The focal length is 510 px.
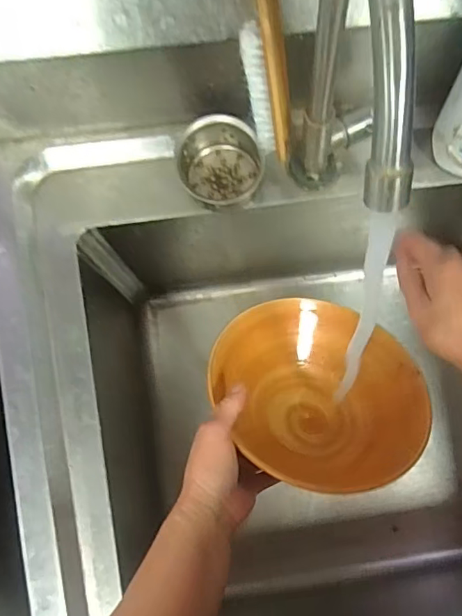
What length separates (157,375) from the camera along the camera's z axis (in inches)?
25.75

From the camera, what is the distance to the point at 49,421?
44.8 centimetres

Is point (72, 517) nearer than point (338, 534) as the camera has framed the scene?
Yes

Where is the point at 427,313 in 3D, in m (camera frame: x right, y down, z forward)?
(0.155, 0.006, 0.390)

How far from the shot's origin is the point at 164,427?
623mm

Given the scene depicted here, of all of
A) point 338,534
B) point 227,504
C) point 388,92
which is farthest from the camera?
point 338,534

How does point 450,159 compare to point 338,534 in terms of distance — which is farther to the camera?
point 338,534

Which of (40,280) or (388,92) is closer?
(388,92)

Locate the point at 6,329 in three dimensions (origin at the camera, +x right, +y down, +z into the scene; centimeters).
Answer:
(-18.7, 2.4, 46.8)

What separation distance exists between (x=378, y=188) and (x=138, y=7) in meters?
0.249

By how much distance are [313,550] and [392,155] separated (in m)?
0.522

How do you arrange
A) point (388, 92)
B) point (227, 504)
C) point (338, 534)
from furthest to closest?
point (338, 534) > point (227, 504) > point (388, 92)

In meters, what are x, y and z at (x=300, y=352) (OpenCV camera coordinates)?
(0.066, 0.043, 0.472)

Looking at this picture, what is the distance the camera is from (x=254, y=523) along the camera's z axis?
604 mm

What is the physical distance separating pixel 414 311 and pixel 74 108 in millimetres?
317

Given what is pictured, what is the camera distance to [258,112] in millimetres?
434

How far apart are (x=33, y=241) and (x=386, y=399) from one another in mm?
348

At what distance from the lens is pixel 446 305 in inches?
14.89

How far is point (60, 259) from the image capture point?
0.483m

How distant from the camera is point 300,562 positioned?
0.593 m

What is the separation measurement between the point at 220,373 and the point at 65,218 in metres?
0.195

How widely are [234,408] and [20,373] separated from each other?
0.189 m

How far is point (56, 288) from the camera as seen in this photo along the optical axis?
0.479 m
